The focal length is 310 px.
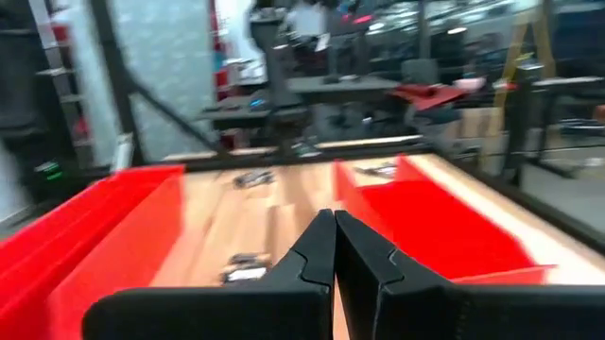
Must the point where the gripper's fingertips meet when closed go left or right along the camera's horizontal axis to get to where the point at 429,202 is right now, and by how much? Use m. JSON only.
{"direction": "right", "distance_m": 0.132}

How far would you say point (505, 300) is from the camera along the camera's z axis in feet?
0.111

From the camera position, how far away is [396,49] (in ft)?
11.193

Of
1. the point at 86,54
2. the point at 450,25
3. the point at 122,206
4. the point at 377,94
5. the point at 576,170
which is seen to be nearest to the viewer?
the point at 122,206

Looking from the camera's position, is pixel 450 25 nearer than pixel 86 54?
No

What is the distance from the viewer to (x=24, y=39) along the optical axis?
2.145m

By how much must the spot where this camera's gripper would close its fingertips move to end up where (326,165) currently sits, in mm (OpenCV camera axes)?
(32, -28, 638)

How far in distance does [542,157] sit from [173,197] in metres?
3.643

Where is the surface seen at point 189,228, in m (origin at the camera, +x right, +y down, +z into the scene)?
(-0.192, 0.094, 0.492)

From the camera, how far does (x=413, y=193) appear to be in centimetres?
40.0

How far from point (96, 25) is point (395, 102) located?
8.100 feet

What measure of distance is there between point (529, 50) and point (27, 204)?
4.925m

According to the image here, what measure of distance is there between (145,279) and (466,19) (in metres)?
3.967

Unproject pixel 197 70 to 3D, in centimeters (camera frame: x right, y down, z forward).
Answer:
(-78.5, -69.8, 214.4)

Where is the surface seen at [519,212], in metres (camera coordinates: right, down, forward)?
(0.326, 0.067, 0.472)

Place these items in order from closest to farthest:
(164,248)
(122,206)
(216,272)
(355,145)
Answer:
(216,272) < (164,248) < (122,206) < (355,145)

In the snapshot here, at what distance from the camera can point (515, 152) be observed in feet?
7.424

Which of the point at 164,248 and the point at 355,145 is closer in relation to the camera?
the point at 164,248

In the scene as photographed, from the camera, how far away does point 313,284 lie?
5.8 centimetres

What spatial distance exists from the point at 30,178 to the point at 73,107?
61.4 centimetres

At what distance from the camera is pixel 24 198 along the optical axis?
2.214 metres

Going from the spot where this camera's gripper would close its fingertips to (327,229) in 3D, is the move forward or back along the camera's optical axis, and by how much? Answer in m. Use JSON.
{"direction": "back", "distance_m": 0.024}

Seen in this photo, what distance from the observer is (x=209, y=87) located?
2189mm

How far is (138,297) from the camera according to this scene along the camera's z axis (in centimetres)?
3.4

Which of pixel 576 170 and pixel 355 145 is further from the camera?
pixel 576 170

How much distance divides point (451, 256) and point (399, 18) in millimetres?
3553

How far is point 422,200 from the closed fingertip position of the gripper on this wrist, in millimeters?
300
